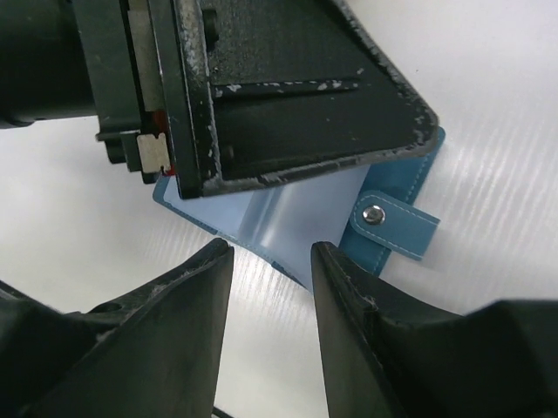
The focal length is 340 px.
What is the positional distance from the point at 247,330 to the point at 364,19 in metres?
0.200

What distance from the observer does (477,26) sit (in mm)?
181

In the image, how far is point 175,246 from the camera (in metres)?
0.227

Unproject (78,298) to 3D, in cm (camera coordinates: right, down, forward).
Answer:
(-14.8, 6.4, 24.8)

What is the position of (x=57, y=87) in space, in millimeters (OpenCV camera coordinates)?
(-62, -34, 92)

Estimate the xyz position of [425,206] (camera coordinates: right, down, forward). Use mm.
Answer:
(79, -2, 186)

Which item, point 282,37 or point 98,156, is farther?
point 98,156

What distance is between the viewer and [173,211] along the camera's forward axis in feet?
0.744

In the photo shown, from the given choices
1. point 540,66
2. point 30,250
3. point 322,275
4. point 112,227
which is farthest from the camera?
point 30,250

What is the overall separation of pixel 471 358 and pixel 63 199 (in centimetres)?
28.6

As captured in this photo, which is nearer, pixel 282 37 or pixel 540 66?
pixel 282 37

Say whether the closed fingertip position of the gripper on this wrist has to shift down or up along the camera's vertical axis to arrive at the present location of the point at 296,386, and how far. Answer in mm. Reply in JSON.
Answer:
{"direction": "down", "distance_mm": 87}

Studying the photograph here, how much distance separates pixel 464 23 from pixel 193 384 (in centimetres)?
21.3

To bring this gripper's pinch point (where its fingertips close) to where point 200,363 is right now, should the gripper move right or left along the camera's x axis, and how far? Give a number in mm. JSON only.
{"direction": "left", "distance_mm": 19}

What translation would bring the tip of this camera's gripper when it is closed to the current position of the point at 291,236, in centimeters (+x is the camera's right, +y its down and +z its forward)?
(0.9, -0.4, 5.1)

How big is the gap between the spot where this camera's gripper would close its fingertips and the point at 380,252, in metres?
0.060

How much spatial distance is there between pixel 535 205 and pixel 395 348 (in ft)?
0.556

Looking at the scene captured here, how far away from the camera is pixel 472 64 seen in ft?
0.596

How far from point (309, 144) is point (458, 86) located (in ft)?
0.433

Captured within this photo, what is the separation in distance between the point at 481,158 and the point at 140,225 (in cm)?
21.4

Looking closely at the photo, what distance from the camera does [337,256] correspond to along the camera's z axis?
0.390 ft

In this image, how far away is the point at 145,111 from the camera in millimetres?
83

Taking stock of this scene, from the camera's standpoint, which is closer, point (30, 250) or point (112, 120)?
point (112, 120)

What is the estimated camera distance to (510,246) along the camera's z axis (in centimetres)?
17.6

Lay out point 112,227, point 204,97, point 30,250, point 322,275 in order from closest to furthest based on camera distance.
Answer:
point 204,97 < point 322,275 < point 112,227 < point 30,250

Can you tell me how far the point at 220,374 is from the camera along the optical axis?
0.217m

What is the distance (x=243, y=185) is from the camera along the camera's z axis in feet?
0.275
